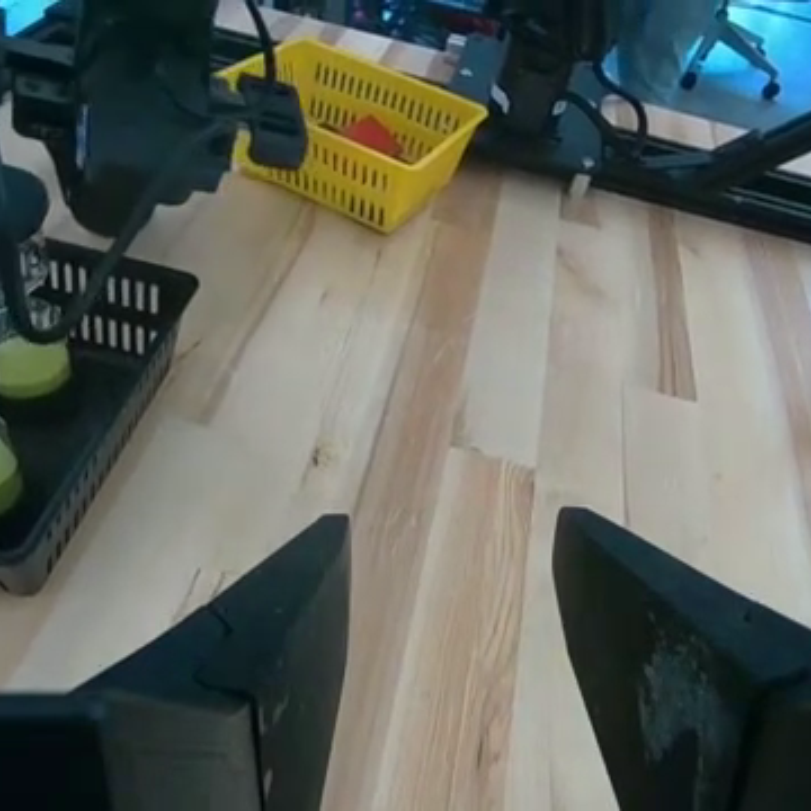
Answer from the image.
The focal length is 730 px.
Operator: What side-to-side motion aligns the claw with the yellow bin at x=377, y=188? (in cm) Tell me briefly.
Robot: Estimate: 2.2 centimetres left.
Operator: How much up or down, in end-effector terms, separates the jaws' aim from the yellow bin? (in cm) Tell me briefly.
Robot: Move 3.2 centimetres up.
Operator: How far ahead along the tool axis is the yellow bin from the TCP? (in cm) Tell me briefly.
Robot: Roughly 36.8 centimetres.
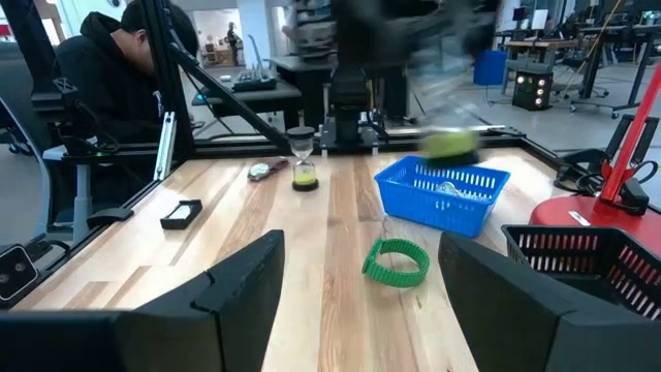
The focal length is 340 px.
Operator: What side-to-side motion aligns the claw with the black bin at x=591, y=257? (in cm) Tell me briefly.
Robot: Estimate: 25.1 centimetres right.
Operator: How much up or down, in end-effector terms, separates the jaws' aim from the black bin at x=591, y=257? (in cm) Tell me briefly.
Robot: Move 12.7 centimetres down.
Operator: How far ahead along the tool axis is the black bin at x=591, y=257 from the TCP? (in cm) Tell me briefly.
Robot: Roughly 19.4 centimetres.
